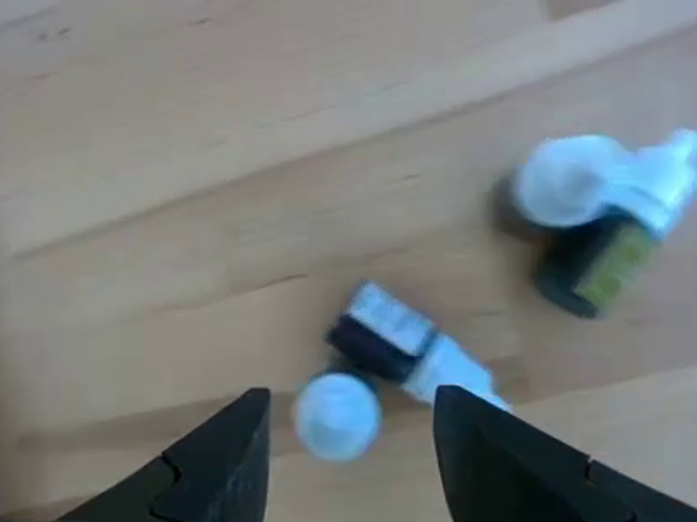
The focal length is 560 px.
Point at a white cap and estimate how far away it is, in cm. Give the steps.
Position in the image: (336, 409)
Endpoints: (337, 372), (337, 461)
Size in the image = 461 - 372 = 89 px
Physical size ≈ 1.9 cm
Depth = focal length · physical size / size in the image = 560 · 1.9 / 89 = 12.0 cm
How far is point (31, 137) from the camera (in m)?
0.160
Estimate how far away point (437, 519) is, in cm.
15.1
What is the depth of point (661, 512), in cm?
6.0
